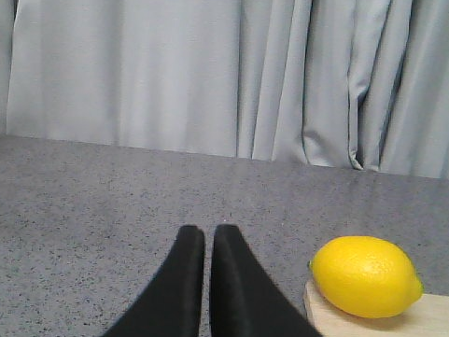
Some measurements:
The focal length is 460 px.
In a top-bottom mirrored copy of this photo, which side shows the wooden board at (x=444, y=333), left or right? right
If this image were rotated 180 degrees, which side of the gripper would the lemon be on, right or left? left
Suppose someone pokes the lemon so it slides left in the picture; does it go away from the centre or toward the centre of the frame? toward the centre
